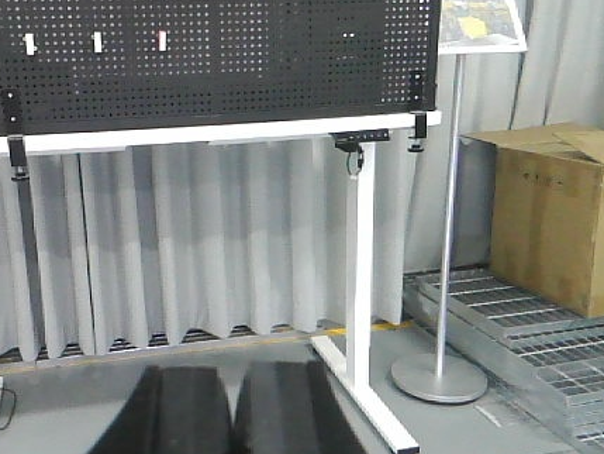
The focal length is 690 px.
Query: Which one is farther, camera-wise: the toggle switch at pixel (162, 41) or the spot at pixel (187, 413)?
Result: the toggle switch at pixel (162, 41)
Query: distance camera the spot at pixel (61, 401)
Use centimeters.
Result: 197.0 cm
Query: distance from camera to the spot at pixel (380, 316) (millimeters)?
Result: 2533 mm
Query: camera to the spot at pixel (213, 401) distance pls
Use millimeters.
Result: 103 mm
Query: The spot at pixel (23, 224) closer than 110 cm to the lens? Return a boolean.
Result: false
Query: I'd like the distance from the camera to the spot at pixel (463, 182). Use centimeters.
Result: 265.5 cm
